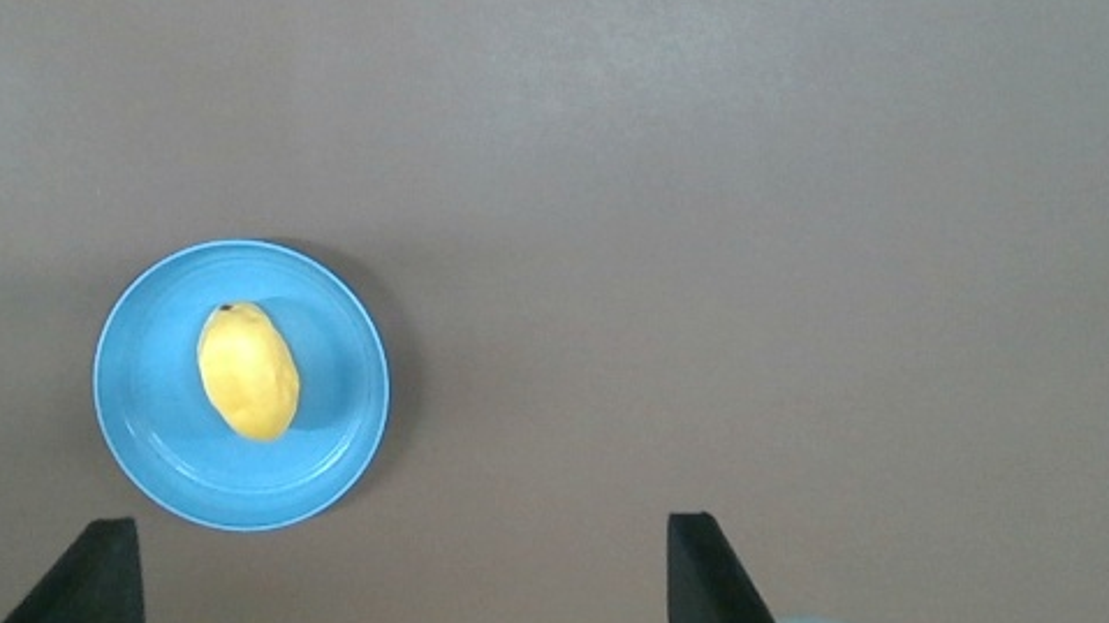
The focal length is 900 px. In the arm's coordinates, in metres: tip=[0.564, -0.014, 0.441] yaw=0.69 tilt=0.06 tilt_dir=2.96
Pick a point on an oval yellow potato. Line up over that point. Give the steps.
Oval yellow potato: pixel (251, 376)
Going straight down, the gripper lands at: (468, 249)
Error right in the image: about -0.131 m
Error up in the image: about -0.069 m
Image right, in the arm's axes = (cos(yaw), sin(yaw)) = (cos(0.69), sin(0.69)) = (0.771, 0.637)
Image up, in the arm's axes = (-sin(yaw), cos(yaw)) = (-0.637, 0.771)
Move = error right * image right + error up * image up = -0.131 * (0.771, 0.637) + (-0.069) * (-0.637, 0.771) = (-0.057, -0.137) m
Target = tip + move = (0.564, -0.014) + (-0.057, -0.137) = (0.507, -0.151) m
Distance to move = sqrt((-0.057)^2 + (-0.137)^2) = 0.148 m
Lined up already (within 0.02 m)? 0.148 >= 0.02, so no
